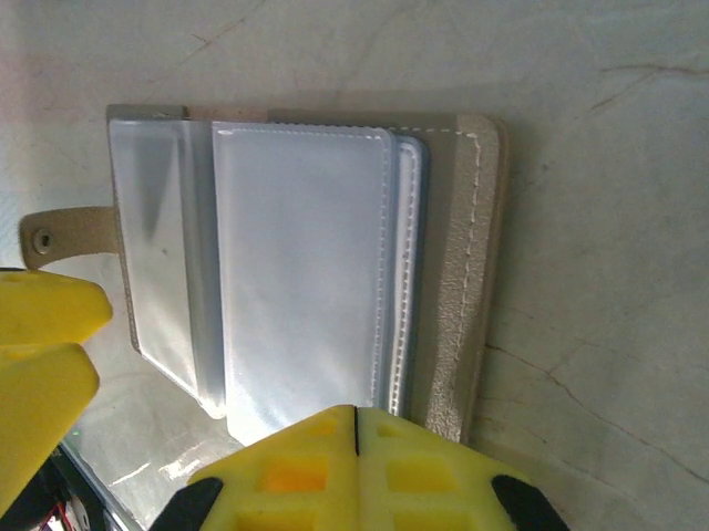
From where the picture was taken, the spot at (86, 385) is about 4.4in away.
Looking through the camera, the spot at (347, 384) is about 3.9in away.
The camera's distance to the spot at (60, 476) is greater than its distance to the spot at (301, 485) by 11.5in.
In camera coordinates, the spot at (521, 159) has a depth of 2.9in.
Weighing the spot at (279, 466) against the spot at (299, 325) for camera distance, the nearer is the spot at (279, 466).
